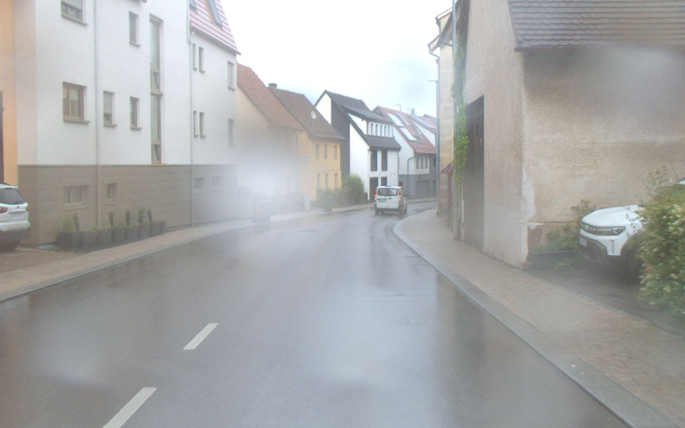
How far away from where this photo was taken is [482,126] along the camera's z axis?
64.5 ft

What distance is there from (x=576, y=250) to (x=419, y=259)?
4.60m

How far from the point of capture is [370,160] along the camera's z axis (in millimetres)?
78937

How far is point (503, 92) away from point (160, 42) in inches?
688

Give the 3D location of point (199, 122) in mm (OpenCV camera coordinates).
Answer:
(-6474, -3934, 34269)

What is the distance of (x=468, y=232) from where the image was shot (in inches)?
889

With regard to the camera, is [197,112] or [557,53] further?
[197,112]

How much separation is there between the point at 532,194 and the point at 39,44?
13702 millimetres

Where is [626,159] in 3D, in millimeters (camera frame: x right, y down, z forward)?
(5492, -1004, 14525)

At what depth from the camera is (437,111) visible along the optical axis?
4828 centimetres

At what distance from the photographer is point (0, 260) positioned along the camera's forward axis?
17368 millimetres

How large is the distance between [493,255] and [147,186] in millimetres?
15007

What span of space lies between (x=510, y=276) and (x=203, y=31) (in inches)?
948

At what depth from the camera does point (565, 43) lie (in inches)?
546

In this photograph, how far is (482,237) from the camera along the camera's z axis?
19948 mm

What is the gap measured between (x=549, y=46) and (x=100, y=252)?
12.7 m

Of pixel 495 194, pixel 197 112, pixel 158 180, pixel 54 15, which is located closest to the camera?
pixel 495 194

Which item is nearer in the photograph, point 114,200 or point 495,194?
point 495,194

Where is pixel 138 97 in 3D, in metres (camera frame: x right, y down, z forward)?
(-7.32, -3.99, 27.24)

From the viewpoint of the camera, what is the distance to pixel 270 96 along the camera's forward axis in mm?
56547

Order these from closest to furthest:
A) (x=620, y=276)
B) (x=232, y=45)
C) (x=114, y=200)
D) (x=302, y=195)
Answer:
(x=620, y=276), (x=114, y=200), (x=232, y=45), (x=302, y=195)

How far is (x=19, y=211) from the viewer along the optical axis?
61.1 feet

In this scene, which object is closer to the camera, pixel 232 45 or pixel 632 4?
pixel 632 4
